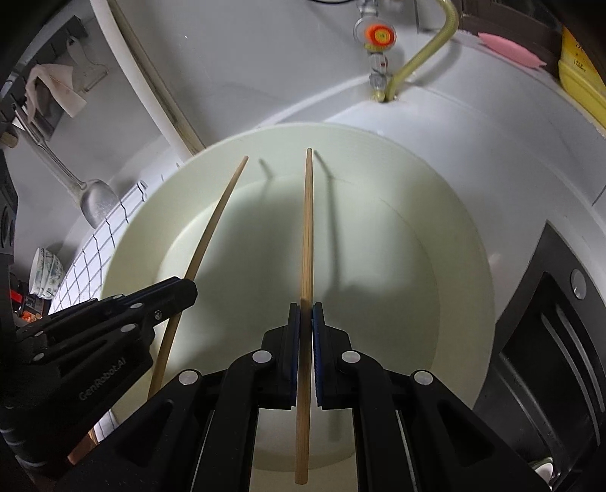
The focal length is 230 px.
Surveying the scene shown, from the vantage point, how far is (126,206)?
31.1 cm

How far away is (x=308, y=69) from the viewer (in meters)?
0.238

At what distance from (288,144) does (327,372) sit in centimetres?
18.9

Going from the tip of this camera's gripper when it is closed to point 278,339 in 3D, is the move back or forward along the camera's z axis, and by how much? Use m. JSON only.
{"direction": "back", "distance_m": 0.039}

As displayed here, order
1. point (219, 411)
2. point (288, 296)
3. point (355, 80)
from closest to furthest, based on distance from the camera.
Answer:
point (219, 411), point (288, 296), point (355, 80)

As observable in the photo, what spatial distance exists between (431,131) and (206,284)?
0.337 metres

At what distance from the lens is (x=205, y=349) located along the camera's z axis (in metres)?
0.168

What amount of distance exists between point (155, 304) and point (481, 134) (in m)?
0.397

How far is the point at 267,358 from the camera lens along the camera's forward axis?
76 millimetres

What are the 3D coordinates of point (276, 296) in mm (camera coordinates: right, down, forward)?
(-21, 29, 174)

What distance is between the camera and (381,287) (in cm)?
15.8

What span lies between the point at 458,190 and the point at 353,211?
0.132 metres

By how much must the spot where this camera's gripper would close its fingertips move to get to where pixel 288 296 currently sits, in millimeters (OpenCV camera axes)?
(-13, -8, 42)

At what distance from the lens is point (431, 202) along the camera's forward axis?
137mm

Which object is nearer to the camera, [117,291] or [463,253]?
[463,253]

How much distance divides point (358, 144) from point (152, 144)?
0.455m

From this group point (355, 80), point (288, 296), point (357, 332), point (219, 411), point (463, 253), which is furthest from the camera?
point (355, 80)

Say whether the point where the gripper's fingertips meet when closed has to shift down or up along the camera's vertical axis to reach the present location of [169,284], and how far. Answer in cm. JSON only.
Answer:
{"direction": "up", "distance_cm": 2.0}

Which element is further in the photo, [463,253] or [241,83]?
[241,83]

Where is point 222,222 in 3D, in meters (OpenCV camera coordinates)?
(-0.081, -0.035, 0.219)

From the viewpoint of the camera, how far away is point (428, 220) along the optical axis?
14.5cm

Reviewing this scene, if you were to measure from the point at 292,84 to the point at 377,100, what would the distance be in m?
0.150

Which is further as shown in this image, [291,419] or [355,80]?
[355,80]

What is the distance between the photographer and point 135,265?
0.188 meters

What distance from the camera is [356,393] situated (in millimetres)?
66

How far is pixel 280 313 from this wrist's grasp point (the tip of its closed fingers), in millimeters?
42

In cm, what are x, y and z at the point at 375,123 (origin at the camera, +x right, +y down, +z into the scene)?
(10.3, -19.4, 28.2)
